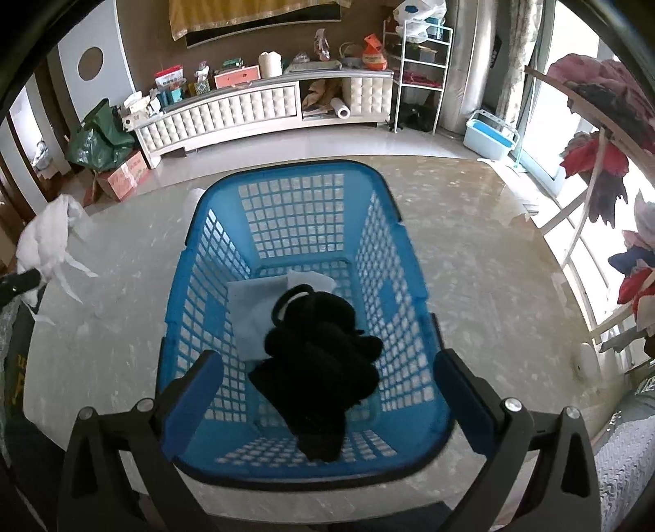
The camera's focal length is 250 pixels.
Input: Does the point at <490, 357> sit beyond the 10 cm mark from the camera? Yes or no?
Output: Yes.
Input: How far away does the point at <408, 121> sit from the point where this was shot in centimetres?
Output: About 143.4 cm.
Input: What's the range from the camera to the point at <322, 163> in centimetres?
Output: About 23.9 cm.
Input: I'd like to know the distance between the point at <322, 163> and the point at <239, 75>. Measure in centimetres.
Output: About 139.4 cm.
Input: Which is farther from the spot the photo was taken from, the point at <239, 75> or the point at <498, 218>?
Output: The point at <239, 75>.
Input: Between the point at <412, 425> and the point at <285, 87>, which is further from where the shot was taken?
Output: The point at <285, 87>.
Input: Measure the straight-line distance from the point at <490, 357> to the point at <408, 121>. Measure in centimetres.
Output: About 171.4 cm.
